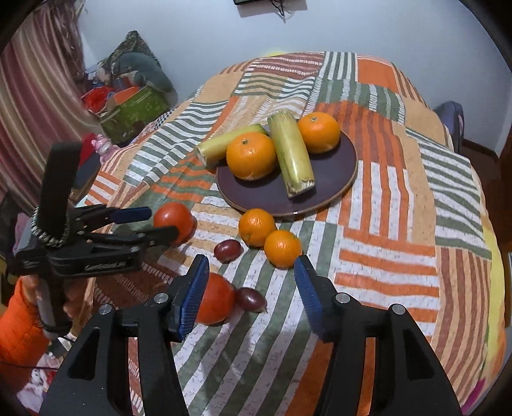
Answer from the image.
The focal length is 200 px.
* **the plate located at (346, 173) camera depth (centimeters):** 21
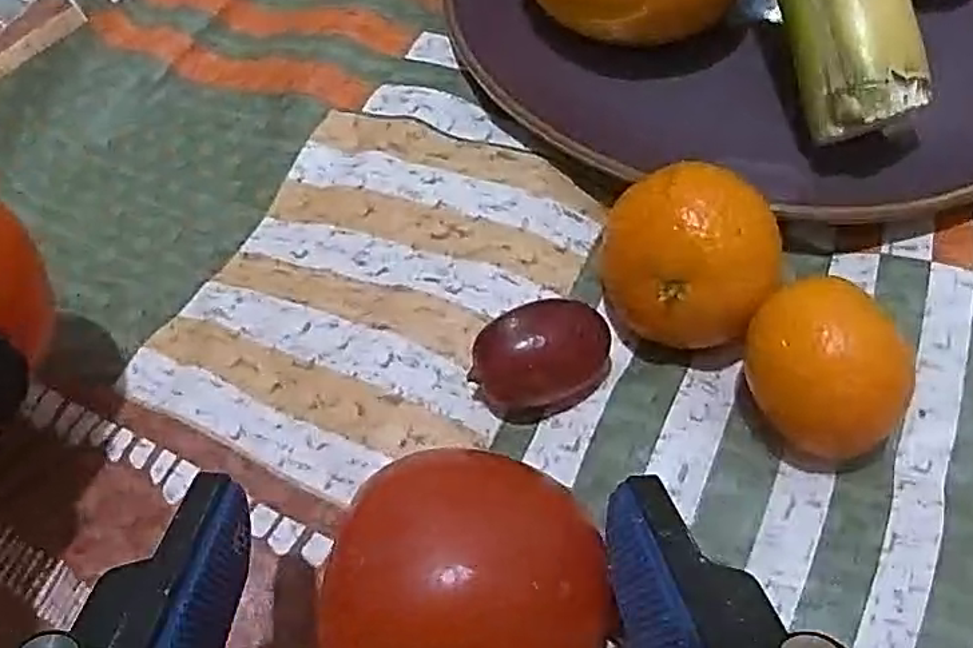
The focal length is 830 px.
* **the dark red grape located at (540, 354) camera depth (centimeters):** 15
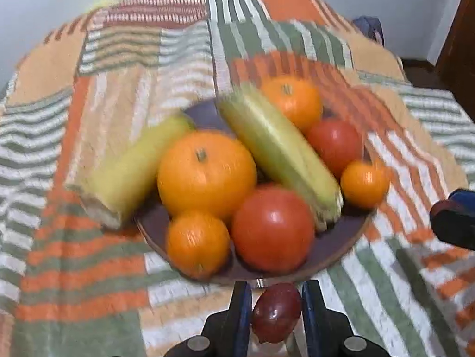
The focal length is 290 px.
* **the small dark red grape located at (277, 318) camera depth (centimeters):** 11
